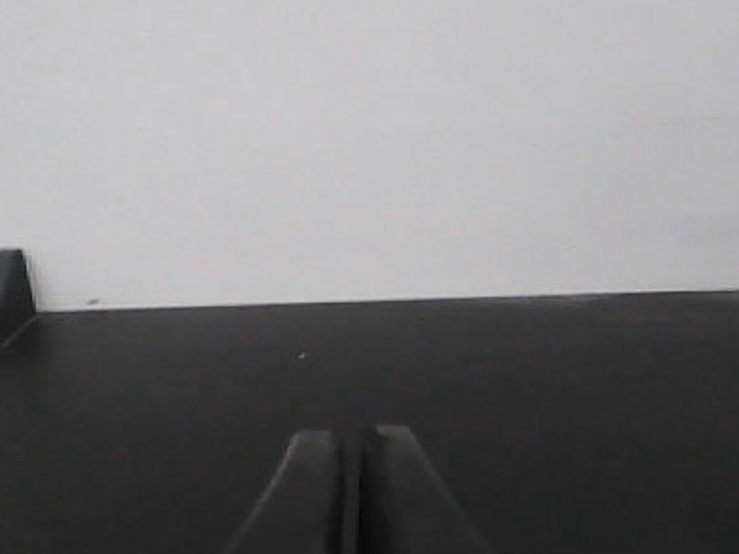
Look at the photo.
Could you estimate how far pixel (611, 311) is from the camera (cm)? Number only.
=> 87.7
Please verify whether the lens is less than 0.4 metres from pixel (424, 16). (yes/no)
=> no
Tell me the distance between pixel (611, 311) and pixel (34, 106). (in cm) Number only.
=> 57.4
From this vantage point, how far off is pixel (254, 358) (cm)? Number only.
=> 80.6
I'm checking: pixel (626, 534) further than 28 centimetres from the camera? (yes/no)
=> yes
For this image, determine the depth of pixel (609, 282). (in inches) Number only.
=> 36.3
